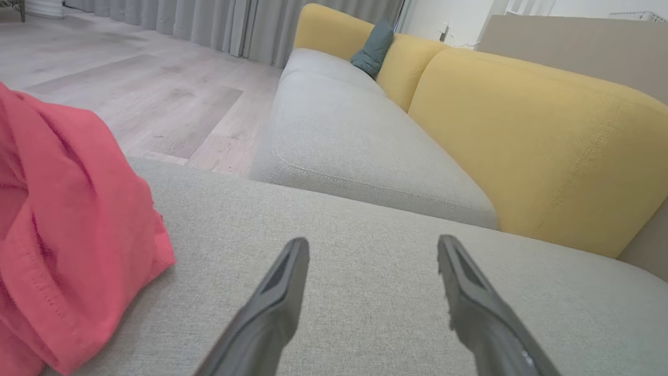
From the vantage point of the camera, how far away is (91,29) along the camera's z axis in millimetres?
2722

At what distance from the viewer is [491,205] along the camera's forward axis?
770 mm

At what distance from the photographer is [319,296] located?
27.9 cm

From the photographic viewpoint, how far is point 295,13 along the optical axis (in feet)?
11.425

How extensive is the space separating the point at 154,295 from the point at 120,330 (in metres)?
0.034

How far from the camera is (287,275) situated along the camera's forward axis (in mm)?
87

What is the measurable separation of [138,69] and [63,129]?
2.245 m

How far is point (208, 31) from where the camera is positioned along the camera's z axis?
3465 millimetres

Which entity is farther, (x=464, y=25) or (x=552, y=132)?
(x=464, y=25)

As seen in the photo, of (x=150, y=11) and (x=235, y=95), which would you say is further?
(x=150, y=11)

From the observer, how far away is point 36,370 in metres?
0.174

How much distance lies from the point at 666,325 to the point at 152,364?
0.612m

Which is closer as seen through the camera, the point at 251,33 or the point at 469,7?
the point at 469,7

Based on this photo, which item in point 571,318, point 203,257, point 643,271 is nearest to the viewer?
point 203,257

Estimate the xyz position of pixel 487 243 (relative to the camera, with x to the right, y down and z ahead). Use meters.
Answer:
(0.229, 0.083, 0.461)

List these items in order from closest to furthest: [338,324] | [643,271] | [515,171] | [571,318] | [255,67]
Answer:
[338,324]
[571,318]
[643,271]
[515,171]
[255,67]

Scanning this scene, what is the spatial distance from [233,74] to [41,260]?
111.24 inches

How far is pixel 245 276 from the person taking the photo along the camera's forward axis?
0.281 meters

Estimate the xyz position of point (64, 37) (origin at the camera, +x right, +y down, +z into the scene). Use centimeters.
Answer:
(-172.2, -96.4, 229.6)

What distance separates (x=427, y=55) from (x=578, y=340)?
1.628 m

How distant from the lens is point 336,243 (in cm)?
35.7

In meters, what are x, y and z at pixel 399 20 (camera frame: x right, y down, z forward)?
(0.690, -1.743, 3.493)

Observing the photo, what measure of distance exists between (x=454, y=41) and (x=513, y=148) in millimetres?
1540
